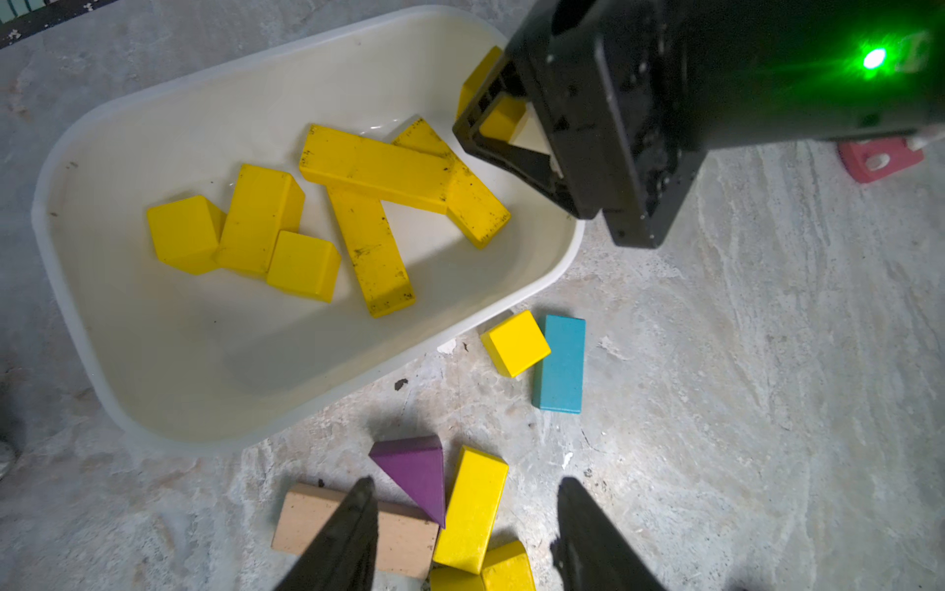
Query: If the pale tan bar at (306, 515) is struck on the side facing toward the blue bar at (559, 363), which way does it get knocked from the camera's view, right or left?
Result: left
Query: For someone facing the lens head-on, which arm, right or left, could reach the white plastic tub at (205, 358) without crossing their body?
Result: right
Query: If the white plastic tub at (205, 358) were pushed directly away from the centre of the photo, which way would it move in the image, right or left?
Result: left
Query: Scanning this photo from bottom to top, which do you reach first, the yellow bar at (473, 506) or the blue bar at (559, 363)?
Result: the yellow bar
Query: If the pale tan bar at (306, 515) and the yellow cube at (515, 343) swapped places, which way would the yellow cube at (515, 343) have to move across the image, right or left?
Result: left
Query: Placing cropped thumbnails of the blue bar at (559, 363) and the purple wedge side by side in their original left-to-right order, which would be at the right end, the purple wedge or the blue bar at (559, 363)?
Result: the blue bar
